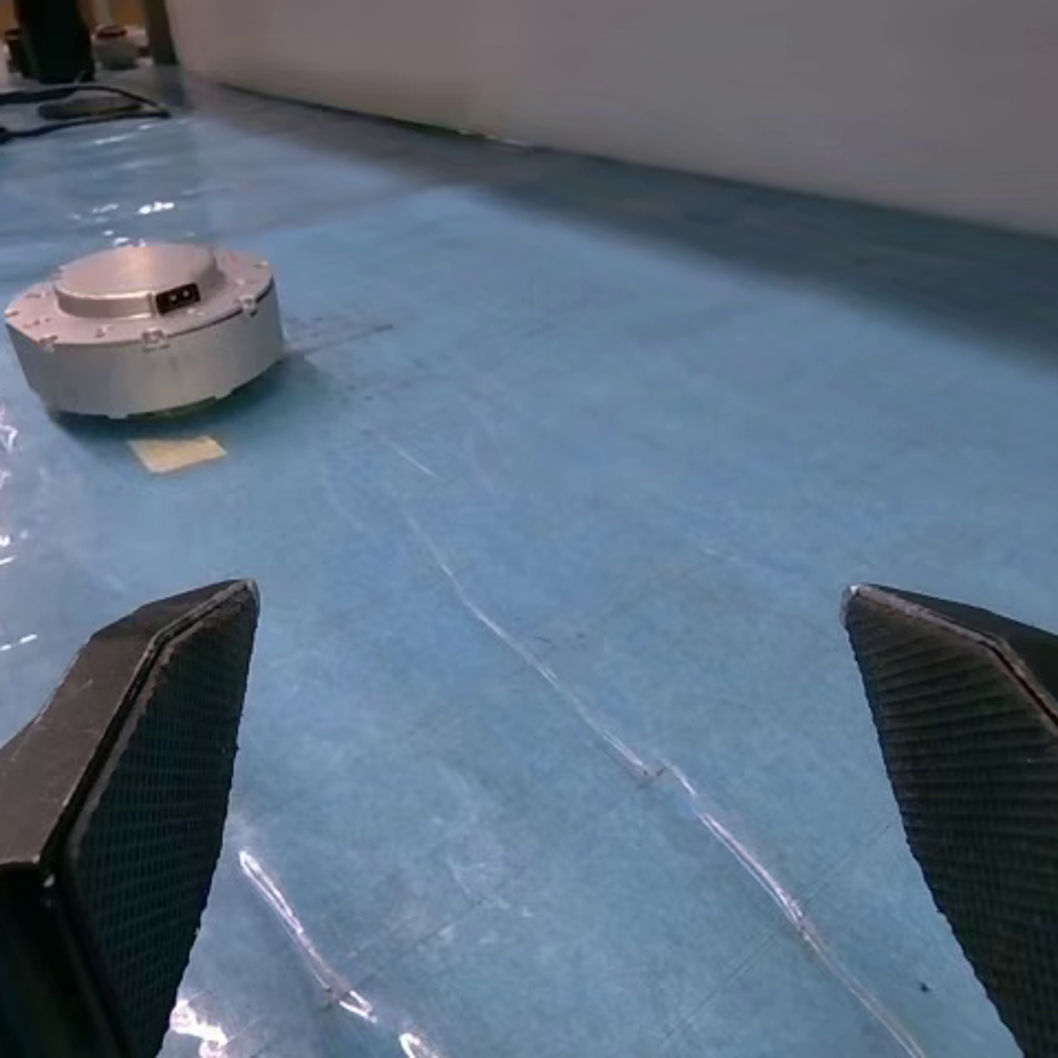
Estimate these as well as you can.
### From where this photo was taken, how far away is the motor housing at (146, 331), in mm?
287 mm

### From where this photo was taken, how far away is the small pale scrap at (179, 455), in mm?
289 mm

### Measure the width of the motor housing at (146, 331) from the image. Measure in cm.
9.3 cm

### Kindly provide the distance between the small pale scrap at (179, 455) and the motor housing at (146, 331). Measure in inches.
1.7 in

